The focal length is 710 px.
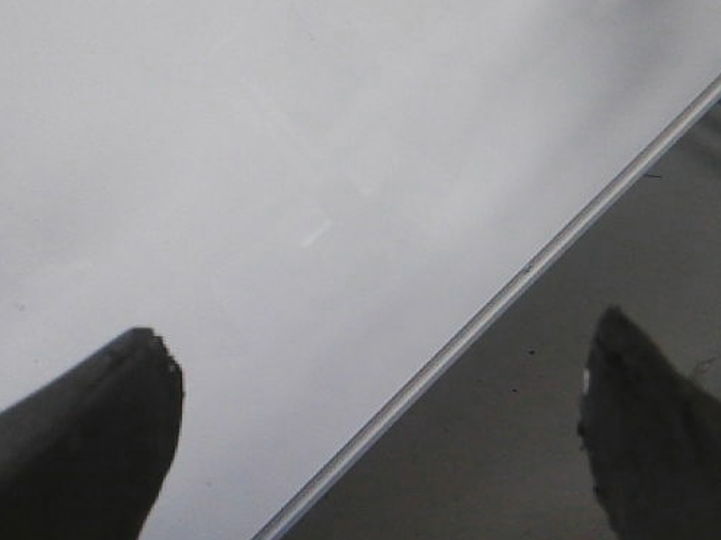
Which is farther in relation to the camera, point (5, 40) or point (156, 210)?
point (156, 210)

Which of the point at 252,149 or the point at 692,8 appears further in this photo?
the point at 692,8

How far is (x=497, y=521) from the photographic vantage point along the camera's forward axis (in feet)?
3.646

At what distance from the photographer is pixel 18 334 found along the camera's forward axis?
0.345 metres

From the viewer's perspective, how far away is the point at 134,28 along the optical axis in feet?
1.039

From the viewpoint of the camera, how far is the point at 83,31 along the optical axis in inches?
12.08

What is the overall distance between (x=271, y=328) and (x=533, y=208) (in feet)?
0.654

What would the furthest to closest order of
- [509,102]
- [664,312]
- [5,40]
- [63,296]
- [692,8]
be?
[664,312], [692,8], [509,102], [63,296], [5,40]

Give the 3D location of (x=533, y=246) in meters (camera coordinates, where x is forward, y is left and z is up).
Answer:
(0.503, -0.123, 0.017)

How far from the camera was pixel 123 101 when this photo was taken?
0.327 m

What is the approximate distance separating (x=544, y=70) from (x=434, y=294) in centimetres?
16.1

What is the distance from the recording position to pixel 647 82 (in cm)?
49.4

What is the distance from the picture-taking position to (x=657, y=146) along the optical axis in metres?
0.520

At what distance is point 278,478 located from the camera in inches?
18.45

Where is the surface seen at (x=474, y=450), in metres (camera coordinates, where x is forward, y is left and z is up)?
(1.158, -0.181, -0.286)

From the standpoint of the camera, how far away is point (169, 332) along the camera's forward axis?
0.387 m

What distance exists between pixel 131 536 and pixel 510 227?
411 mm

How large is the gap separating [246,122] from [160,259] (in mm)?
82

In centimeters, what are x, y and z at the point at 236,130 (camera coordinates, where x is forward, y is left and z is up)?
(36.1, 6.3, 7.1)

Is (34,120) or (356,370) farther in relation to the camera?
(356,370)

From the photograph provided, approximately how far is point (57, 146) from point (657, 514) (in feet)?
0.978

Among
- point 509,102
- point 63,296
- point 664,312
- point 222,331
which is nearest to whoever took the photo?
point 63,296

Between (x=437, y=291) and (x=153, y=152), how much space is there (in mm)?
212
